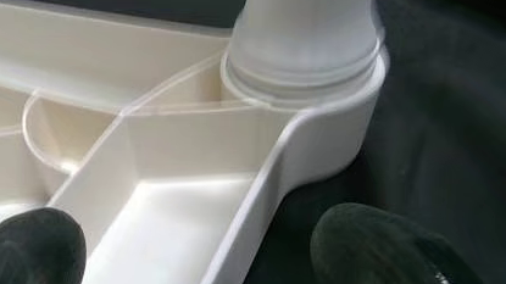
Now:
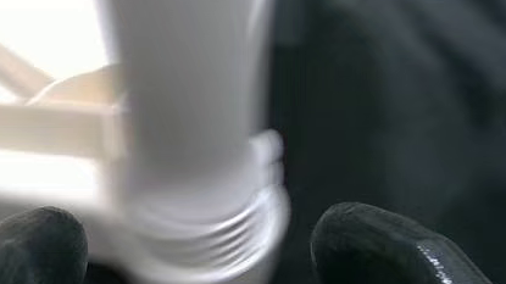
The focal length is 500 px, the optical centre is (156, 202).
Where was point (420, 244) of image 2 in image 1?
on the gripper
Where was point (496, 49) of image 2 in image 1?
out of view
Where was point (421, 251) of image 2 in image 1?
on the gripper
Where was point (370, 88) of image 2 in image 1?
out of view
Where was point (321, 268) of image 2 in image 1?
on the gripper
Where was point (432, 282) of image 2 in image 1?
on the gripper
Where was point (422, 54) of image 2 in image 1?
out of view
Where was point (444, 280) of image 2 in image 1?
on the gripper
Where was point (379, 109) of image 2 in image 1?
out of view
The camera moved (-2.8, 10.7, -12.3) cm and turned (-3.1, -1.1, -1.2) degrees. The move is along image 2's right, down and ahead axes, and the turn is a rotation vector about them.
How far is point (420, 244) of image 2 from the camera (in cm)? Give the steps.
Same point in image 1: it moves with the camera, so can't triangulate
Depth ≈ 7.1 cm
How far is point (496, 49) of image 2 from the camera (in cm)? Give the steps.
Same point in image 1: out of view, so can't triangulate
Depth ≈ 21.2 cm
